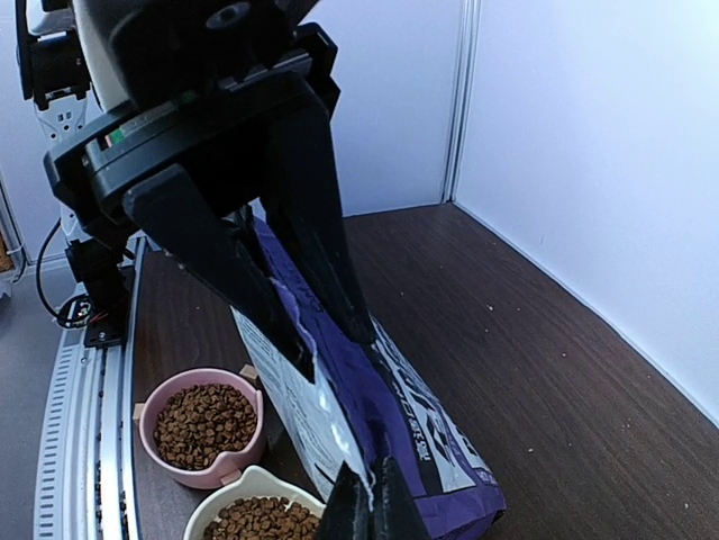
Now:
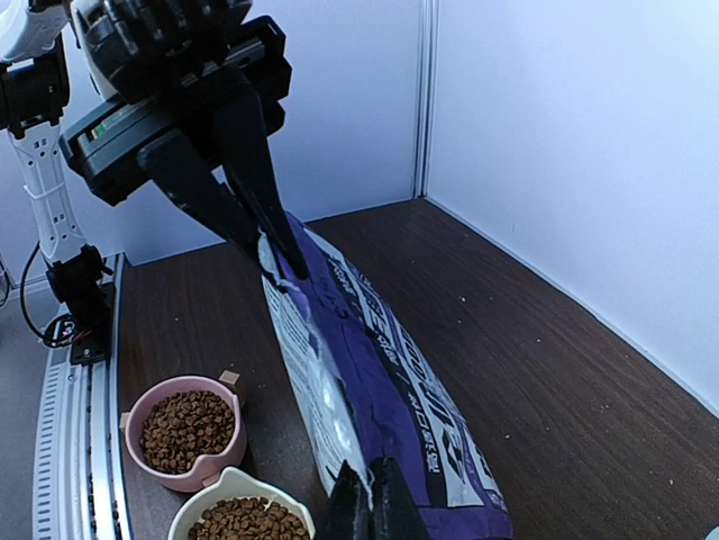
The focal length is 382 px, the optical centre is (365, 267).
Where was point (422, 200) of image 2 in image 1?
[451, 205]
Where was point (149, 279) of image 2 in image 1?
[171, 265]
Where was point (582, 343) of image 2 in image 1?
[606, 361]
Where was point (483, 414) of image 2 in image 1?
[508, 426]
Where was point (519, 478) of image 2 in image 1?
[540, 493]
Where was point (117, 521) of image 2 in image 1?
[124, 513]
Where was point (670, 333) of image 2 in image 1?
[692, 356]
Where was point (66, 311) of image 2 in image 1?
[83, 291]
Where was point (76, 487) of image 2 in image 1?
[83, 474]
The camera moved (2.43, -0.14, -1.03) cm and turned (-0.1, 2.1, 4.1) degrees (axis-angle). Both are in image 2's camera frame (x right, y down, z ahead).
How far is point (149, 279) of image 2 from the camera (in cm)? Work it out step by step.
Same point in image 1: (171, 265)
Lens distortion: too large to triangulate
Depth by eye ≈ 62.2 cm
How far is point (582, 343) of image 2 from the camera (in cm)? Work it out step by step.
Same point in image 1: (606, 361)
Lens distortion: too large to triangulate
Depth by eye ≈ 50.1 cm
